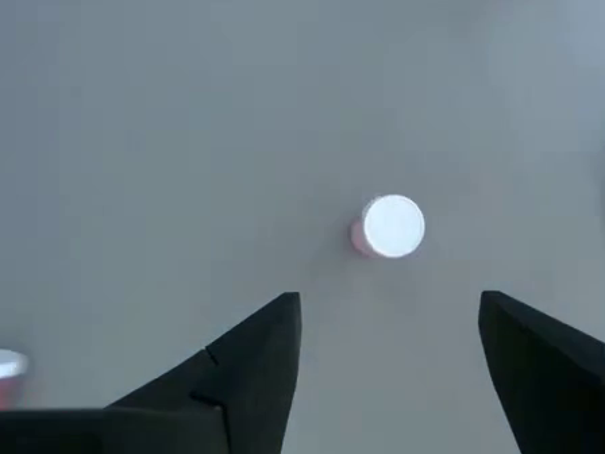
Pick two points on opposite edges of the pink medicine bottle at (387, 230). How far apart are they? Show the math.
Physical size ≈ 2.6 cm
Edges: (387, 195), (387, 257)
Size in the image = 257 - 195 = 62 px
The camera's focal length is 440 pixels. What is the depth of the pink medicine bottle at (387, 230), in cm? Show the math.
Depth = focal length × physical size / size in the image = 440 × 2.6 / 62 = 18.5 cm
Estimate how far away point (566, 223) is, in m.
0.262
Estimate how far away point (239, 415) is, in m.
0.065
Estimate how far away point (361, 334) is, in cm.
24.1
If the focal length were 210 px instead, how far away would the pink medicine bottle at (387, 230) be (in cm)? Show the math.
Depth = focal length × physical size / size in the image = 210 × 2.6 / 62 = 8.8 cm
